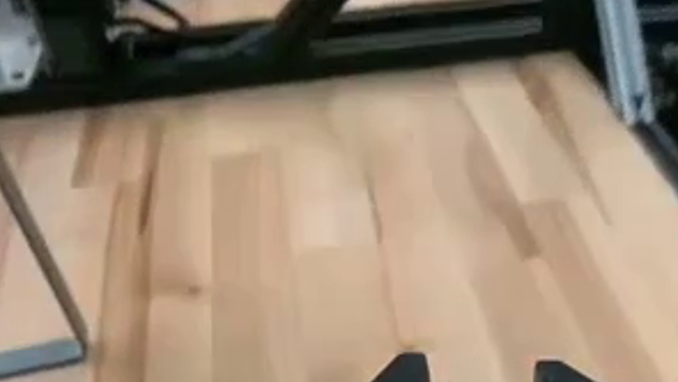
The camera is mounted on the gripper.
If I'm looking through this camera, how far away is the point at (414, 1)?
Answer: 65.0 cm.
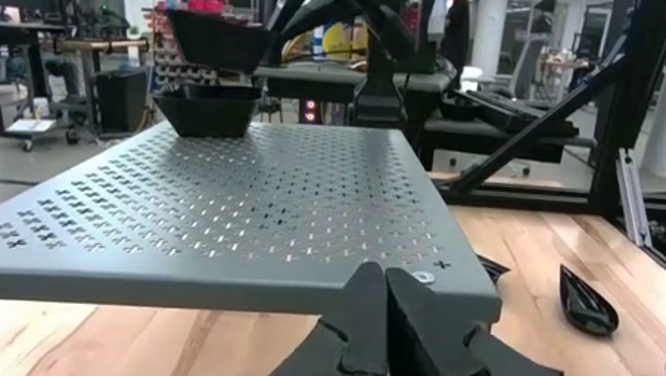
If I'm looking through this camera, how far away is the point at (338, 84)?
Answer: 104.8 cm.
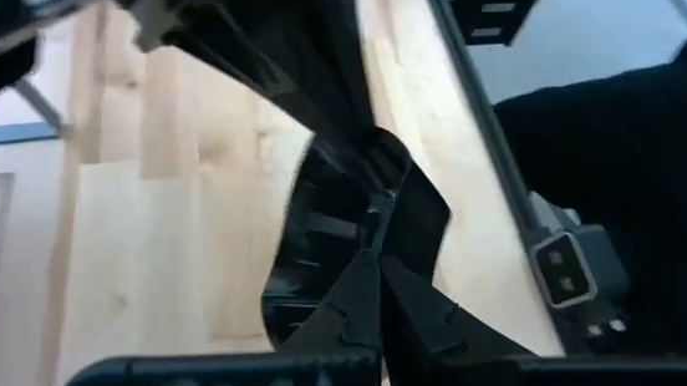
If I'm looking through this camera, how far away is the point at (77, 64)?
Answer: 34.4 cm.
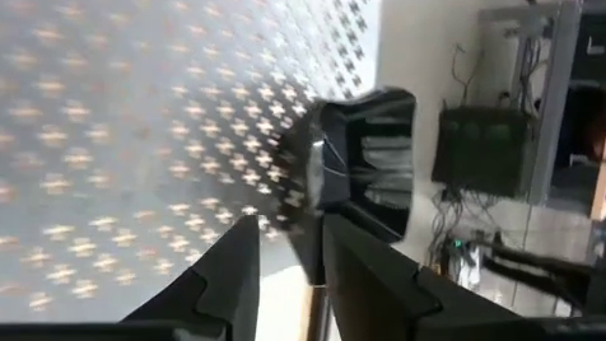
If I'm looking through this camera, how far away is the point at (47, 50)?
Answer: 12.1 cm.
